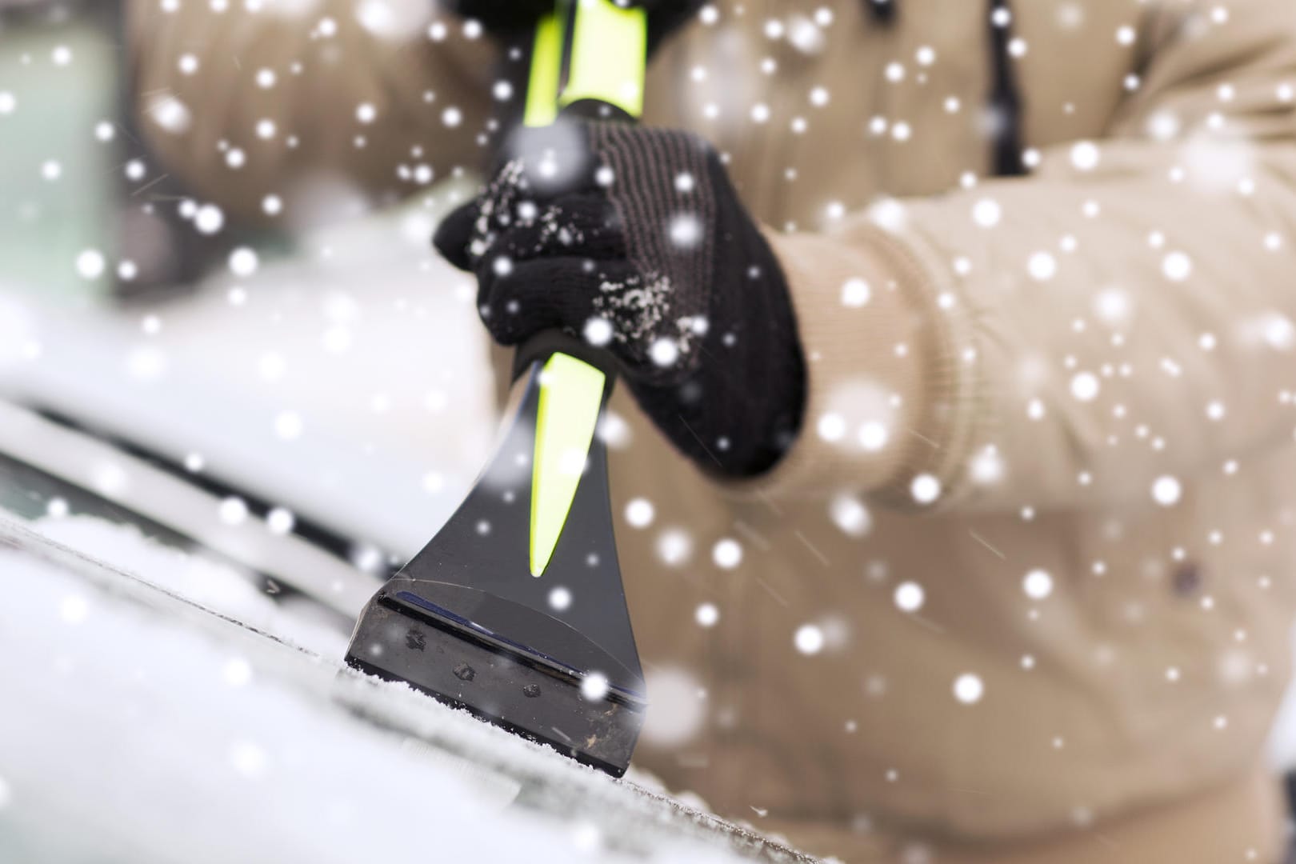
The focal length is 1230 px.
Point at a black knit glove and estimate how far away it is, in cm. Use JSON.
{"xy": [643, 280], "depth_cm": 39.8}
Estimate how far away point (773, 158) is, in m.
0.548
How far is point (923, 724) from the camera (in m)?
0.530
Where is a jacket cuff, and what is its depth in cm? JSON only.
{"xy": [875, 370], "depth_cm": 43.3}
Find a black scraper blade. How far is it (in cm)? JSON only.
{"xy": [518, 614], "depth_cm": 37.1}
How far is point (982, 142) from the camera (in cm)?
52.0
